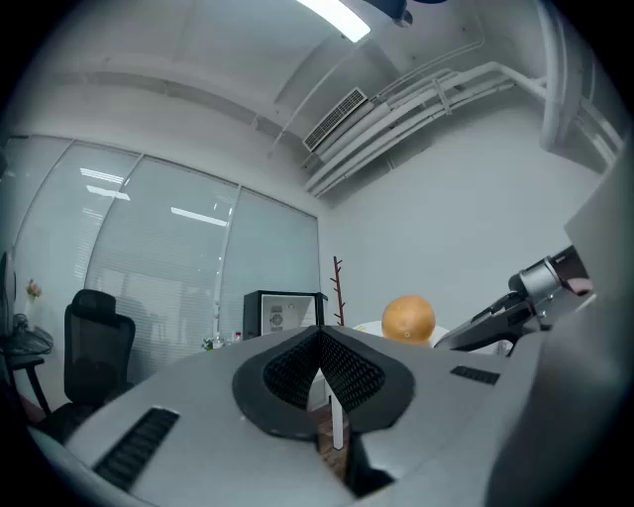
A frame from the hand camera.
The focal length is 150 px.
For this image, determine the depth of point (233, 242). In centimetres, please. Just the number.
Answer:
121.4
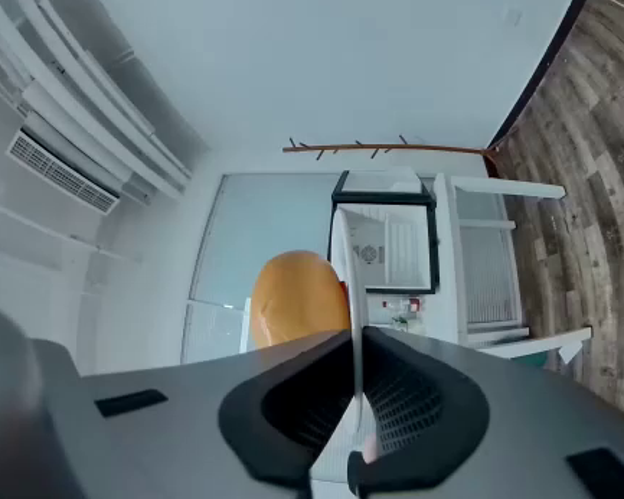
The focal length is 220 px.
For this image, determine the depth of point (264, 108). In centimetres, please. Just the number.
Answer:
137.5
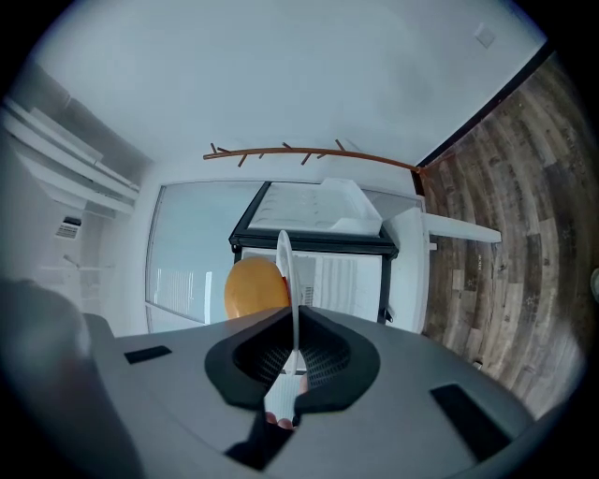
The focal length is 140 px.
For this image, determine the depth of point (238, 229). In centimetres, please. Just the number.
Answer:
36.0
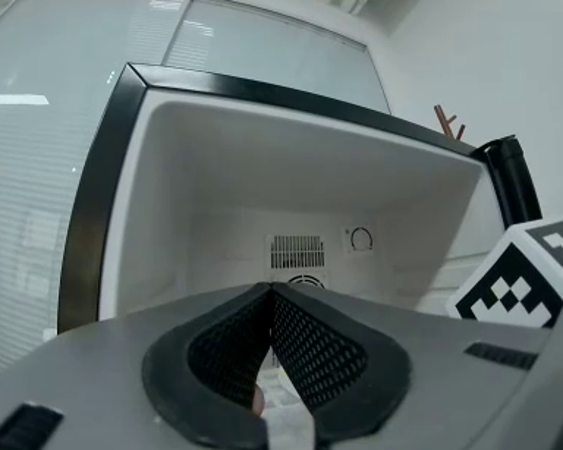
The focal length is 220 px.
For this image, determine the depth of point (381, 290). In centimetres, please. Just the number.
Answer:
37.6
